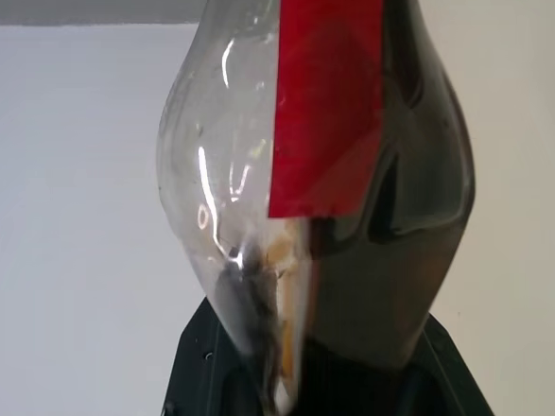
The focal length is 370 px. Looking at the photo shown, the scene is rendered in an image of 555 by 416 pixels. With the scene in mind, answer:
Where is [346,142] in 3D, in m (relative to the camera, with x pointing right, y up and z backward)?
(0.020, 0.019, -0.110)

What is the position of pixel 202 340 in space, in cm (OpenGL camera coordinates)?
(-1.4, -2.5, -6.8)

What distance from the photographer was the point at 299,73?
98mm

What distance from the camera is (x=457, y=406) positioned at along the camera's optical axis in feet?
0.20

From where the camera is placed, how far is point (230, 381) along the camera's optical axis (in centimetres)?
6.3

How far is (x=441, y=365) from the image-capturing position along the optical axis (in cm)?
6.8

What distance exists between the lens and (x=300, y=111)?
100 mm

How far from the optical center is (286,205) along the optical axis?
9.1 cm

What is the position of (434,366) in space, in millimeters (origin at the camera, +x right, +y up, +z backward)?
(29, -29, -68)

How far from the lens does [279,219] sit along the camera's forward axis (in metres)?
0.09

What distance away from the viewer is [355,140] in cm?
11.5

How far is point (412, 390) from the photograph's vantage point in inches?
2.65
